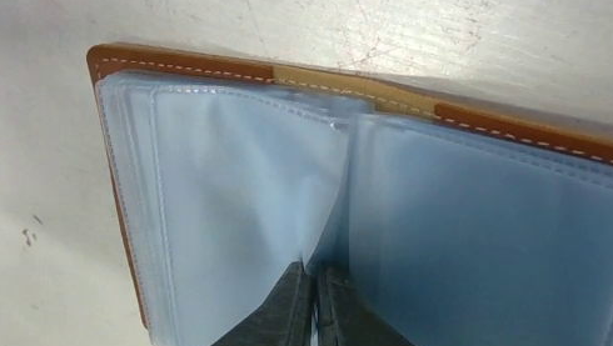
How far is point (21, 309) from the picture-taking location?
0.261 m

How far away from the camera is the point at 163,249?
0.169 meters

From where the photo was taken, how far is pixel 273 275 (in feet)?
0.494

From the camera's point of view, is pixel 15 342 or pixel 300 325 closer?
pixel 300 325

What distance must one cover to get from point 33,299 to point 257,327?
0.200 meters

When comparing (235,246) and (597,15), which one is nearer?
(597,15)

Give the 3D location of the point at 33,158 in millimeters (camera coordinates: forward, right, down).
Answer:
(200, -99, -5)

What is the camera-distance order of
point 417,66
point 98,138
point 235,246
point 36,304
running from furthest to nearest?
point 36,304 > point 98,138 > point 235,246 > point 417,66

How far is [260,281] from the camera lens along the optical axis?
15.5 centimetres

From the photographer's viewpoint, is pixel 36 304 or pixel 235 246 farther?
pixel 36 304

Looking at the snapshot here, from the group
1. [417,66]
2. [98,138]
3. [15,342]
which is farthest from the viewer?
[15,342]

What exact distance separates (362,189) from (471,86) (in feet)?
0.107

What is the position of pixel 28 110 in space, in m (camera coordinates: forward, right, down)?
(0.189, -0.095, -0.021)

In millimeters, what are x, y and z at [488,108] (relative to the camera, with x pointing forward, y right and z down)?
(111, 37, -13)

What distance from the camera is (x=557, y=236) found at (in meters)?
0.106

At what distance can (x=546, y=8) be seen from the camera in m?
0.098

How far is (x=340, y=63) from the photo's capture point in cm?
12.3

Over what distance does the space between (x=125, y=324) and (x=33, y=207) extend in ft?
0.192

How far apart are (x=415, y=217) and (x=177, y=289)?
0.090 metres

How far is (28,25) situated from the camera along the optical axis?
0.170 meters

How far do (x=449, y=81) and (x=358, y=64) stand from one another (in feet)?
0.068

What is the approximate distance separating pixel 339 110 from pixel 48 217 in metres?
0.145

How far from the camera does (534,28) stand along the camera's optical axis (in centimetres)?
10.0
